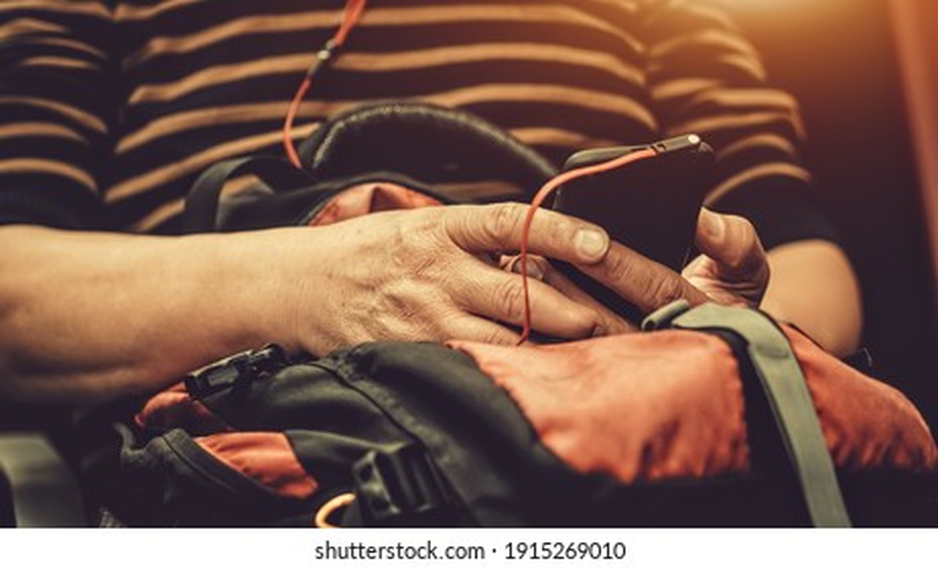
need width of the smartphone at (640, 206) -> 2.9 inches.
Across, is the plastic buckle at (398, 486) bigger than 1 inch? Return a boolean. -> True
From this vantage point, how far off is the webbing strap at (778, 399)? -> 22.4 inches.
